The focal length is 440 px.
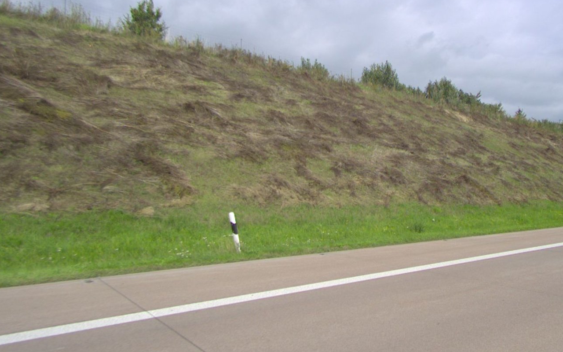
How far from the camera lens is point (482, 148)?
1300 inches

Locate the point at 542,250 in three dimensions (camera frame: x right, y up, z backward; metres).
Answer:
(6.56, -1.79, -10.27)

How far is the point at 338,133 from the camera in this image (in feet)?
80.0

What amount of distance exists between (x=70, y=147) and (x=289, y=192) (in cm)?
751

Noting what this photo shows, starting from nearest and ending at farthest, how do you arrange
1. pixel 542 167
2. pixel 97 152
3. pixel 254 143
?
pixel 97 152 < pixel 254 143 < pixel 542 167

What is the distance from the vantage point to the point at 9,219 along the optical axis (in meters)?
11.4

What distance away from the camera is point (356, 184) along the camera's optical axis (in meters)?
19.6

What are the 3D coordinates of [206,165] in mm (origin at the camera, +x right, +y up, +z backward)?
(-2734, 373, -16594)

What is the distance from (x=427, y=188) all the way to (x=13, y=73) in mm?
18618

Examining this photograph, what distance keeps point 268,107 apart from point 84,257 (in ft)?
49.7

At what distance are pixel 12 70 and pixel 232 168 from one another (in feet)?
28.8

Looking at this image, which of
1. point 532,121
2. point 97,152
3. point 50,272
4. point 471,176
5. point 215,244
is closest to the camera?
point 50,272

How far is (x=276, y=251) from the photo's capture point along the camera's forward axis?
10048mm

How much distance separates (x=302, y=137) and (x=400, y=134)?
9.19 meters

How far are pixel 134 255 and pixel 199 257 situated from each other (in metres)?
2.27

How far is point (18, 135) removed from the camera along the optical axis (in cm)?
1416

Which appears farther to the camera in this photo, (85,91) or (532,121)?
(532,121)

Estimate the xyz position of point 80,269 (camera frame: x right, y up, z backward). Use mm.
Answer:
(-3459, -1569, -8001)

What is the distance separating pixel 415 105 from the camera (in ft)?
122

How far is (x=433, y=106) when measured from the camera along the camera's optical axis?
128 feet

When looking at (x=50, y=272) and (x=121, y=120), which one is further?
(x=121, y=120)

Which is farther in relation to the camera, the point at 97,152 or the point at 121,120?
the point at 121,120

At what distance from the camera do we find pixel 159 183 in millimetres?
14724
